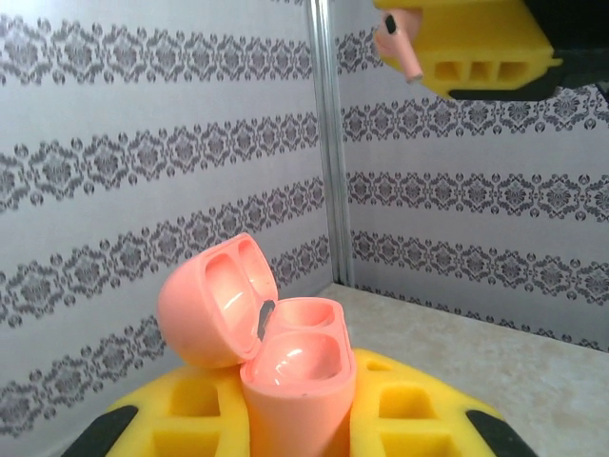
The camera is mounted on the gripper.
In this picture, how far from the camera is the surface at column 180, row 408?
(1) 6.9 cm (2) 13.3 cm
1
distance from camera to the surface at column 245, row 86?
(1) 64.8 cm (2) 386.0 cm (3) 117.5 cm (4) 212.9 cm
1
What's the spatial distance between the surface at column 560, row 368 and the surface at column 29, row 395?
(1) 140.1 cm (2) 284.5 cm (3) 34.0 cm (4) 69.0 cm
4
